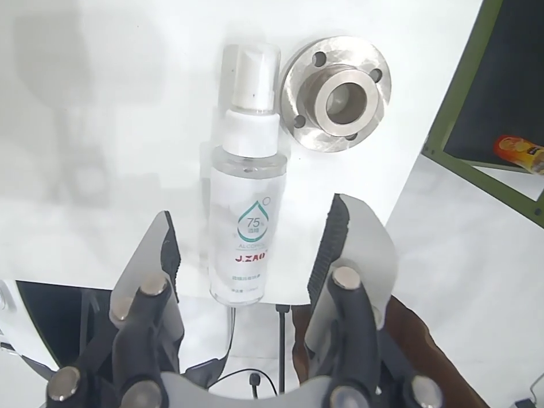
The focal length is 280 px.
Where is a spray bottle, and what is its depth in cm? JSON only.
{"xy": [248, 167], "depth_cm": 12.9}
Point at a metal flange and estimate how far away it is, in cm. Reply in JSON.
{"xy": [334, 97], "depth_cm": 13.2}
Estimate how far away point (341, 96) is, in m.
0.132
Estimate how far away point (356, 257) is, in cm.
9.1
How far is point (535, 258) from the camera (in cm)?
103.7
